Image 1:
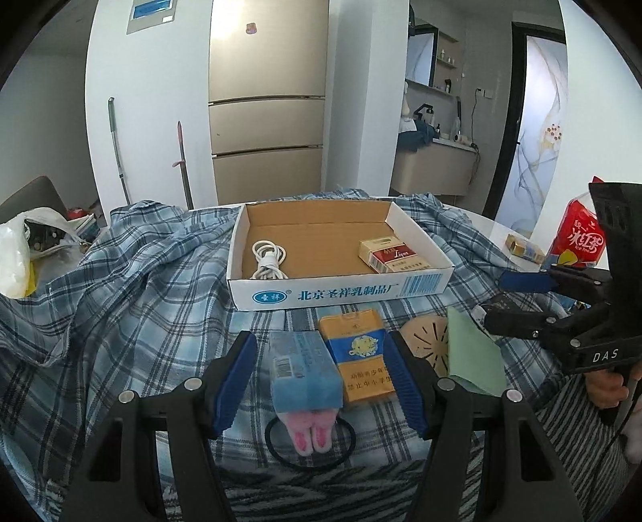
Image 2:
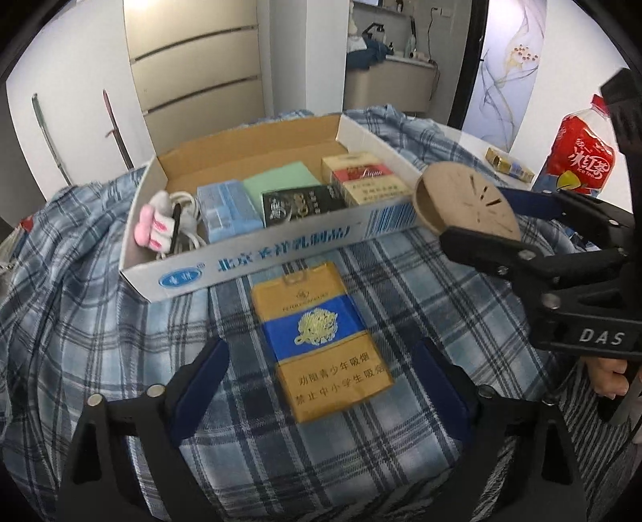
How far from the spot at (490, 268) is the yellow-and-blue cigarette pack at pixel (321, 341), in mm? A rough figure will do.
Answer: 92 mm
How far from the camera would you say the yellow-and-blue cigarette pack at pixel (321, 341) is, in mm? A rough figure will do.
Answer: 124 mm
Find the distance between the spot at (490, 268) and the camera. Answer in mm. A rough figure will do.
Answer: 94 mm
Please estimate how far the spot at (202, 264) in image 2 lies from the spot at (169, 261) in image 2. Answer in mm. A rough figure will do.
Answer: 22 mm
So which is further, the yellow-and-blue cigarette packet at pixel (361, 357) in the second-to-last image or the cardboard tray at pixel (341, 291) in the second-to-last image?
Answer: the cardboard tray
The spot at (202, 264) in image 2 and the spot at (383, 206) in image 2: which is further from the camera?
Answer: the spot at (383, 206) in image 2
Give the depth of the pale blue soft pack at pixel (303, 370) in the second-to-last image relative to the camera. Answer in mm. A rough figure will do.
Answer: 139 mm
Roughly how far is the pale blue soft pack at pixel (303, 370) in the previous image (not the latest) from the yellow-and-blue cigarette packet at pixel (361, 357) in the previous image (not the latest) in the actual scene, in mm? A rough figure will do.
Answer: 60 mm
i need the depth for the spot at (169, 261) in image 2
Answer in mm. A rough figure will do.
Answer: 127 mm
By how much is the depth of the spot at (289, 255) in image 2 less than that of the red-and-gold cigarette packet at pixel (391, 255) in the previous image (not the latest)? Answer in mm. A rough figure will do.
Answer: 117 mm
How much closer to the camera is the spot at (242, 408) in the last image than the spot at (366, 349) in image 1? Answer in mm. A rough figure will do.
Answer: 71 mm
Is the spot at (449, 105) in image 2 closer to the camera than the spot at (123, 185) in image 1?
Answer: no
